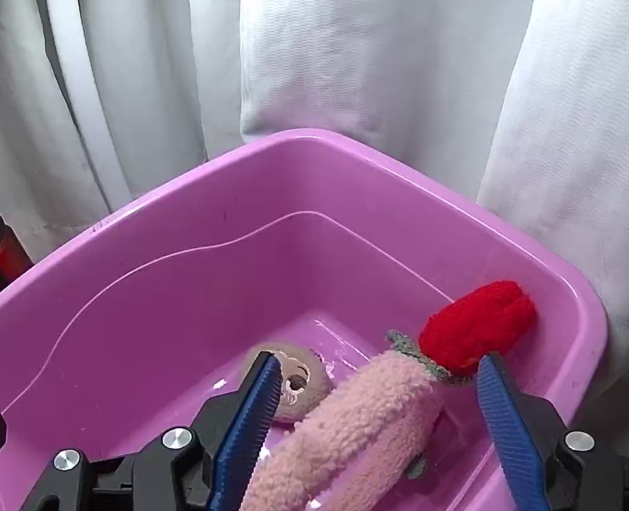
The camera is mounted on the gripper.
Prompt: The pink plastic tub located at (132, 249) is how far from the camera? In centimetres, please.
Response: Its depth is about 24.5 cm.

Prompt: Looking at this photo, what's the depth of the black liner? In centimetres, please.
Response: I can't find the black liner in this picture.

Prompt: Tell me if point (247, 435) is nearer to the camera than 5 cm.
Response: No.

